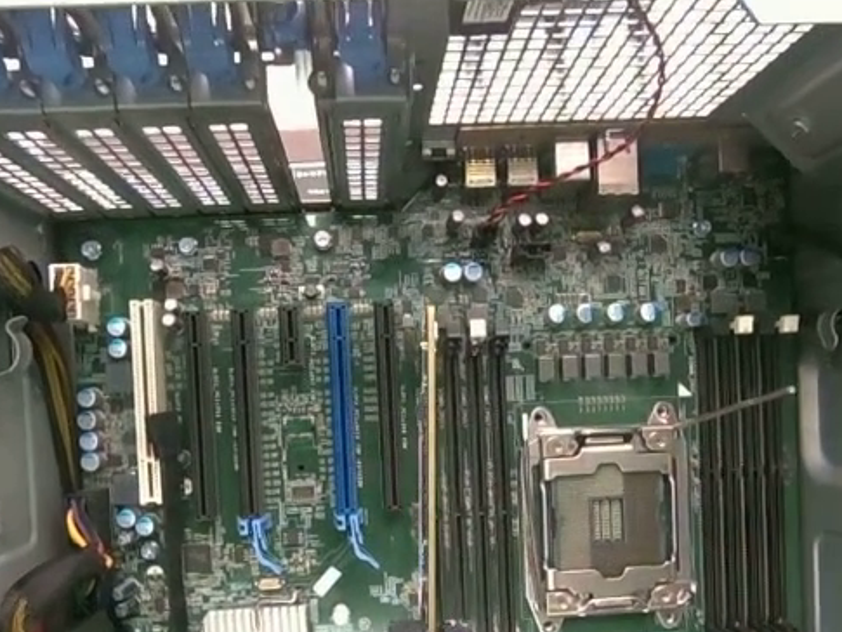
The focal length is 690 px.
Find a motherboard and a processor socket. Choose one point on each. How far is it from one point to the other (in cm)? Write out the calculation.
Motherboard: at (603, 544), depth ≈ 30.6 cm
Processor socket: at (606, 490), depth ≈ 30.6 cm
Gap in the image plane ≈ 2.4 cm
Depth gap = 30.6 − 30.6 = 0.0 cm
Straight-line distance = √(gap in the image plane² + depth gap²) = √(2.4² + 0.0²) = 2.4 cm
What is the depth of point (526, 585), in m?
0.306
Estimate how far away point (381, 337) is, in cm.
29.4
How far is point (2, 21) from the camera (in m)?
0.171
